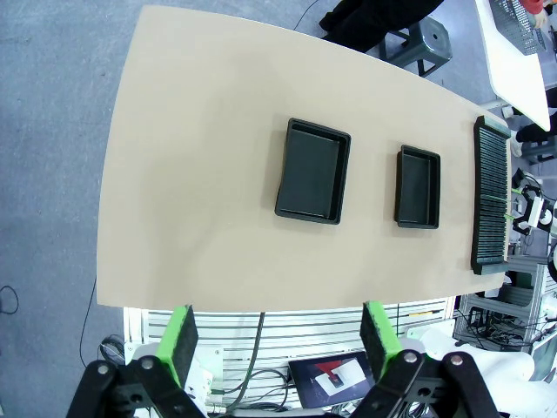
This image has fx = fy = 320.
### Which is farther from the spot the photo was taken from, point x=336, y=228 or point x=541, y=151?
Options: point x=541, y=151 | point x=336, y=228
point x=541, y=151

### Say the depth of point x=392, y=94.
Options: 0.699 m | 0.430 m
0.699 m

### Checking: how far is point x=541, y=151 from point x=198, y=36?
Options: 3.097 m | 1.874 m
3.097 m

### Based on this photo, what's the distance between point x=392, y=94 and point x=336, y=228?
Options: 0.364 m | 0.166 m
0.364 m

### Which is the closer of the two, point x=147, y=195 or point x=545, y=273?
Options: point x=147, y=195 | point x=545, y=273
point x=147, y=195

